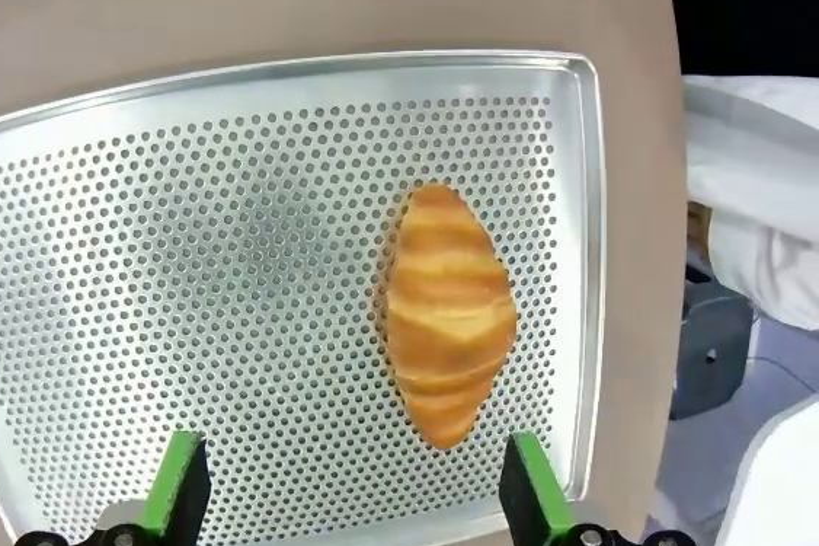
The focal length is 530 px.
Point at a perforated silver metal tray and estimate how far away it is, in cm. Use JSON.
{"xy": [179, 300], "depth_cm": 27.0}
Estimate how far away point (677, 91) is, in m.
0.288
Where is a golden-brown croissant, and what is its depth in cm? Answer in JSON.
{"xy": [450, 312], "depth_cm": 24.6}
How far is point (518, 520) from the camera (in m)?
0.115
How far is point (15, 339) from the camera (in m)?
0.259
